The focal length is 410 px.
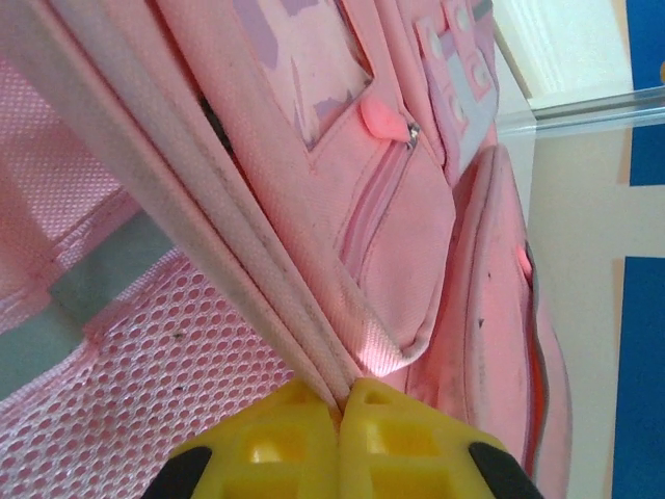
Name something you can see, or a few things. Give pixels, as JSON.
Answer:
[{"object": "mesh panel", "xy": [157, 364]}]

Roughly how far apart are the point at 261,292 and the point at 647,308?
702 millimetres

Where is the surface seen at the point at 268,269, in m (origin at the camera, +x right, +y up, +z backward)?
(-0.011, -0.004, -0.072)

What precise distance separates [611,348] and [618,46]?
0.42m

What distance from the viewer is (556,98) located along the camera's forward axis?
0.67 metres

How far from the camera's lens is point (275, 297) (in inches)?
2.90

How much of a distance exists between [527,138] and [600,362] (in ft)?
1.18

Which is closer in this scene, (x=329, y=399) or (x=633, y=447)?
(x=329, y=399)

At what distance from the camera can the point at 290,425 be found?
0.07 metres

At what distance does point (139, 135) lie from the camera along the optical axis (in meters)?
0.06

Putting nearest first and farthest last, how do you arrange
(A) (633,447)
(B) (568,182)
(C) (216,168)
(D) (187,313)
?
1. (C) (216,168)
2. (D) (187,313)
3. (A) (633,447)
4. (B) (568,182)

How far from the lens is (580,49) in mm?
552

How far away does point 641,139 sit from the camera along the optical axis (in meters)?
0.64

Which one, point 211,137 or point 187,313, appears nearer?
point 211,137

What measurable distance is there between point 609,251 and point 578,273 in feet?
0.18

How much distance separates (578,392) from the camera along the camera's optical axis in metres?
0.62

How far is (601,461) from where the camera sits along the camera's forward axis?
583 mm

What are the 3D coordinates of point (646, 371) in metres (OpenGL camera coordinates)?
(0.445, -0.177, -0.574)
